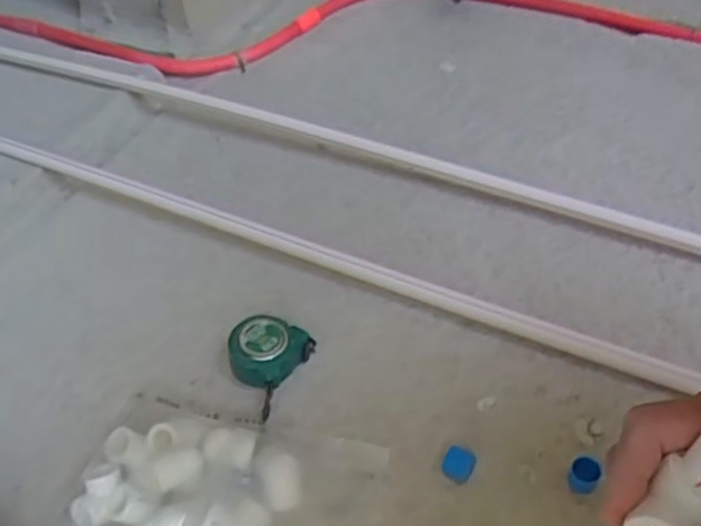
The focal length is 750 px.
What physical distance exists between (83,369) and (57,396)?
3.3 cm

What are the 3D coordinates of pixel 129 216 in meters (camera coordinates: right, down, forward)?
(-0.253, -0.053, 0.858)

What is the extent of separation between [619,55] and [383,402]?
0.639 meters

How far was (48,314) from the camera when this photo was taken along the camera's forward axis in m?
0.774

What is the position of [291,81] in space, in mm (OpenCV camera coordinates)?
(-78, -239, 988)

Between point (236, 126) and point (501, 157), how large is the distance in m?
0.334

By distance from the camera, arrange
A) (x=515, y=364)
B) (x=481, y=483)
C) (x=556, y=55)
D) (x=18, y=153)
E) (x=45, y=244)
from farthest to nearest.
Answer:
(x=556, y=55)
(x=18, y=153)
(x=45, y=244)
(x=515, y=364)
(x=481, y=483)

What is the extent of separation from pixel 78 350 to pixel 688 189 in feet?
2.187

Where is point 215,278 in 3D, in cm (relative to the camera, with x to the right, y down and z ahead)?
(-14.3, 1.6, 78.9)

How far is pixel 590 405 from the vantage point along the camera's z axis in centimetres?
64.4

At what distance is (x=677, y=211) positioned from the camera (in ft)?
2.637

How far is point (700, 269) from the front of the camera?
0.740 meters

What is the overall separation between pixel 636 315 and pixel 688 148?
27.9 cm

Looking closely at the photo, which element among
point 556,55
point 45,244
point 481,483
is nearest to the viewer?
point 481,483

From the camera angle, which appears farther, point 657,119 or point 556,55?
point 556,55

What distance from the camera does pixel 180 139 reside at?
0.975 metres

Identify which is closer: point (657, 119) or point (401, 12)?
point (657, 119)

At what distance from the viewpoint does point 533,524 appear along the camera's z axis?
582 millimetres

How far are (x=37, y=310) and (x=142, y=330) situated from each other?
0.125 m

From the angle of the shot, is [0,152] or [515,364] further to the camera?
[0,152]

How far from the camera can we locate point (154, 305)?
2.520ft

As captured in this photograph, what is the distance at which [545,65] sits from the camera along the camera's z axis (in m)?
1.016

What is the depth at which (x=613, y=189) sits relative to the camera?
2.732ft
